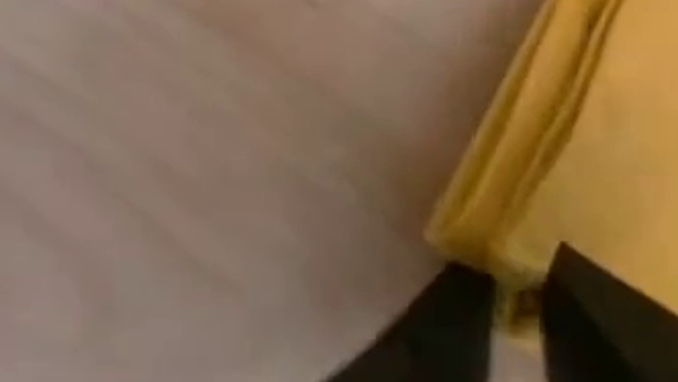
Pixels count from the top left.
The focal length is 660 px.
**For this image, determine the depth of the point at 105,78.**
83 mm

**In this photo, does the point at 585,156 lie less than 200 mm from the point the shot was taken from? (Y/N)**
Y

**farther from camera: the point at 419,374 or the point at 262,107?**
The point at 262,107

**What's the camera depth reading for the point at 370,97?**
92 mm

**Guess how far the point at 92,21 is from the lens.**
80 mm

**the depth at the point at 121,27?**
81 mm

